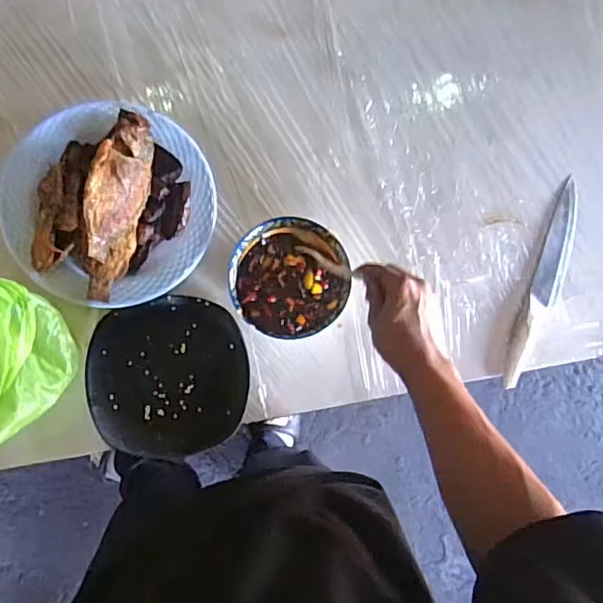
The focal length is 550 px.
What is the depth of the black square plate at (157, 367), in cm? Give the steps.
Opposite edges: (85, 376), (249, 376)
Real size across the view ≈ 20.5 cm
Apparent size = 249 - 85 = 164 px
Depth = focal length * real size / apparent size = 550 * 20.5 / 164 = 68.8 cm
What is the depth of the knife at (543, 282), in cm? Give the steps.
Opposite edges: (575, 181), (505, 389)
Real size across the view ≈ 30.3 cm
Apparent size = sqrt((575 - 505)^2 + (389 - 181)^2) = 219 px
Depth = focal length * real size / apparent size = 550 * 30.3 / 219 = 76.1 cm
